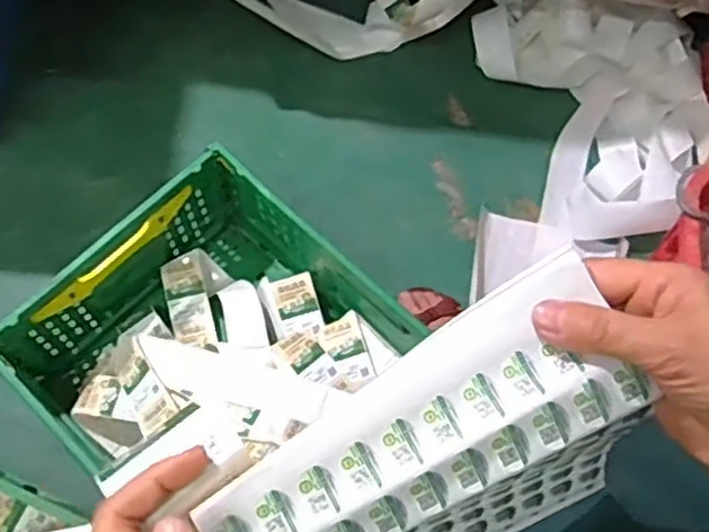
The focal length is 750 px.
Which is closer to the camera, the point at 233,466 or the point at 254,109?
the point at 233,466

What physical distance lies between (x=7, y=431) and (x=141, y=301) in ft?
0.846

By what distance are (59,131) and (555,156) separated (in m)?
0.823

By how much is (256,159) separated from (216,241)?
0.185 metres

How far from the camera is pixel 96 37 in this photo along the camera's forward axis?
1288mm

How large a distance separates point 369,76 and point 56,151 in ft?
1.789

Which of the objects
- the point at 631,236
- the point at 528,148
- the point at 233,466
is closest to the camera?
the point at 233,466

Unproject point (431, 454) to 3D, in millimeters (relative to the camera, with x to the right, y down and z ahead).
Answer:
(34, 84, 329)

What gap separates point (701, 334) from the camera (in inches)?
12.59

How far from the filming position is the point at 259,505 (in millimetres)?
318

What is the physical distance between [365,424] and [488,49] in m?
1.067

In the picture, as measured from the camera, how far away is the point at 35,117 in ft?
4.056

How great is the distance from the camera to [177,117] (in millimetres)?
1258

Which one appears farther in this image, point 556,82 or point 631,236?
point 556,82

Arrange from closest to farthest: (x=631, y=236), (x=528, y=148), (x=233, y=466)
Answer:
1. (x=233, y=466)
2. (x=631, y=236)
3. (x=528, y=148)

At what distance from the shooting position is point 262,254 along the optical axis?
3.747 ft

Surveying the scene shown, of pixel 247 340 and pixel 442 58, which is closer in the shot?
pixel 247 340

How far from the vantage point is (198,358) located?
3.317 feet

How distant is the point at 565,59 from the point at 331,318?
62.9 cm

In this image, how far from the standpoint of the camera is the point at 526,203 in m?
1.229

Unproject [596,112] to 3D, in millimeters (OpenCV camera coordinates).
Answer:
(399, -253, 1256)

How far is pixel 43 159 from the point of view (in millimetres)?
1213

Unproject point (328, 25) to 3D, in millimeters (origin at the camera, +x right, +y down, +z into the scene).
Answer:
(-45, -410, 1296)
